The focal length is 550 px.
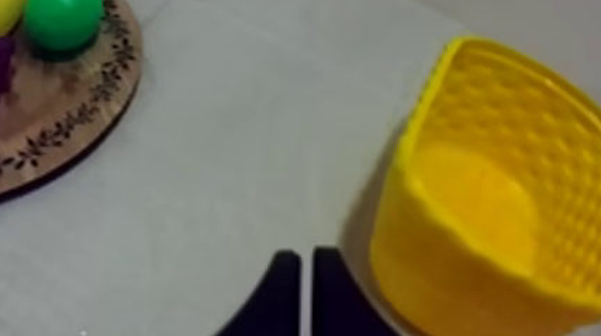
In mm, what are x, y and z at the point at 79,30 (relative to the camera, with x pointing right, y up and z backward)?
(-169, 103, -382)

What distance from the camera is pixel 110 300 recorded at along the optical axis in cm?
29.7

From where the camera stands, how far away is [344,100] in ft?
1.53

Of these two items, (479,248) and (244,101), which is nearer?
(479,248)

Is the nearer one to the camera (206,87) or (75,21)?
(75,21)

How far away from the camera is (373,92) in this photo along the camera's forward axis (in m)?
0.48

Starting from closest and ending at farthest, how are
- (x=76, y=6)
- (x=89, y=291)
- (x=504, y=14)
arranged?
(x=89, y=291)
(x=76, y=6)
(x=504, y=14)

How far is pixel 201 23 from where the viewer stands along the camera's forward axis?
1.573ft

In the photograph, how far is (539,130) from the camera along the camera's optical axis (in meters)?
0.42

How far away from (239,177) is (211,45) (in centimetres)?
14.4

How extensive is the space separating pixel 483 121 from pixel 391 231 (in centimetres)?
18.4

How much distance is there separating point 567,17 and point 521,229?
0.31 meters

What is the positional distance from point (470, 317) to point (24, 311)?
0.25 metres

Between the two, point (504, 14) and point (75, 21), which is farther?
point (504, 14)

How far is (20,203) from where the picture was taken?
31.5 cm

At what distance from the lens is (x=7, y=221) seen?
12.01 inches

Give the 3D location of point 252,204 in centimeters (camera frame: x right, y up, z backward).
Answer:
(-3.2, -2.5, -37.0)

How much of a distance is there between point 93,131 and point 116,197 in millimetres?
50

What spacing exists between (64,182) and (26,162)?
0.03 metres

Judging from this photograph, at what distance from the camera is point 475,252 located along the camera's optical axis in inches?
10.17

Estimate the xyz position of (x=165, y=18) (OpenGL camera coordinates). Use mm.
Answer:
(-123, 133, -470)

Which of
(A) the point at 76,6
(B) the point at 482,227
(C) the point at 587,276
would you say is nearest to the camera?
(C) the point at 587,276

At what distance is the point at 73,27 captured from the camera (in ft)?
1.24
